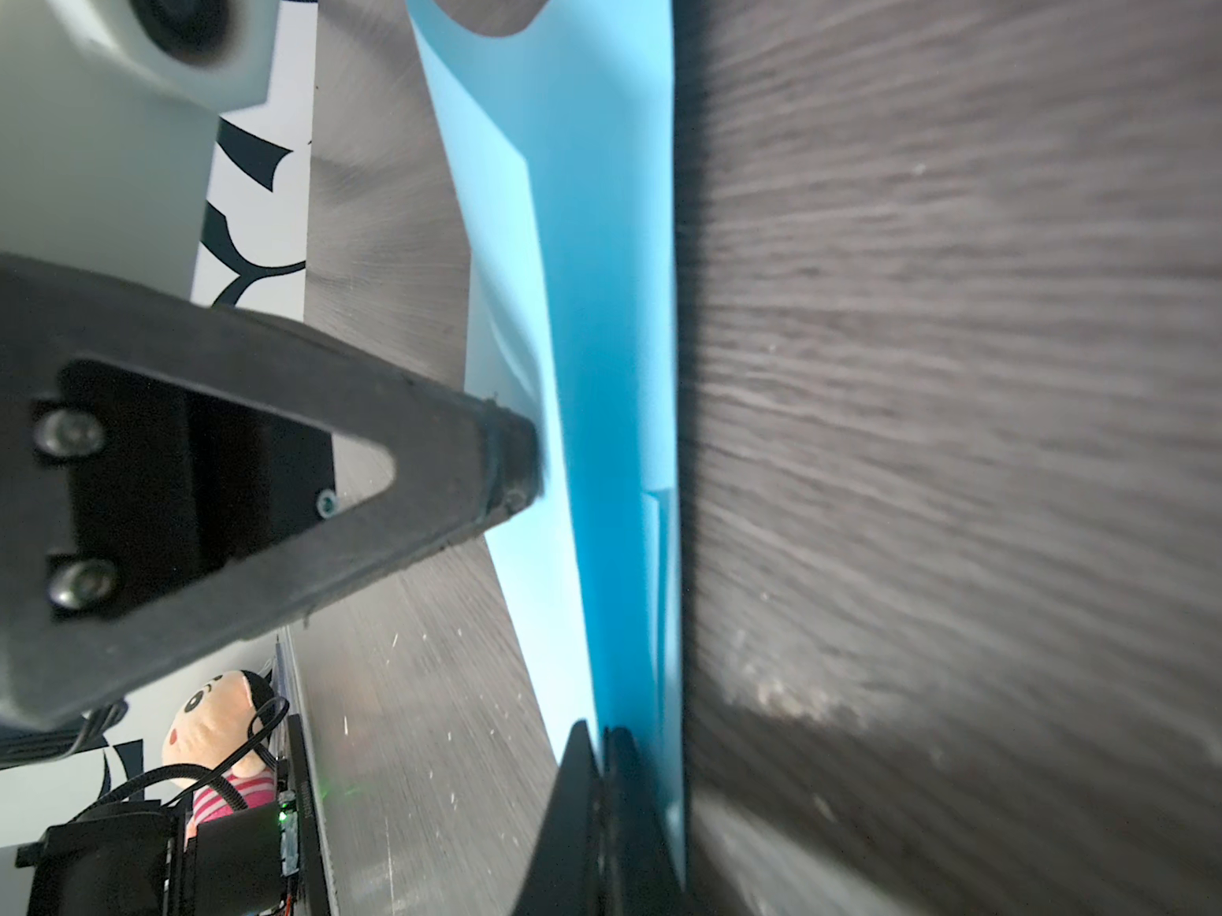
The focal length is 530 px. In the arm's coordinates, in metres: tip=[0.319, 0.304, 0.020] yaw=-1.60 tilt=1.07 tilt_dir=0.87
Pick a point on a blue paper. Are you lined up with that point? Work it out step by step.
Blue paper: pixel (604, 647)
Spot straight below the gripper: (628, 746)
Offset right in the picture ≈ 0.006 m, ignoring height (the point only appears left of the landing spot because of the viewpoint)
Offset up in the picture ≈ 0.018 m
Picture right, in the arm's axes = (cos(yaw), sin(yaw)) = (cos(-1.60), sin(-1.60)) = (-0.029, -1.000)
Picture up, in the arm's axes = (-sin(yaw), cos(yaw)) = (1.000, -0.029)
Move = offset right × picture right + offset up × picture up = 0.006 × (-0.029, -1.000) + 0.018 × (1.000, -0.029) = (0.018, -0.007) m
Target = tip + move = (0.319, 0.304) + (0.018, -0.007) = (0.337, 0.297) m
Distance to move = √(0.018² + (-0.007)²) = 0.019 m
Lined up (within 0.02 m)? 0.019 < 0.02, so yes
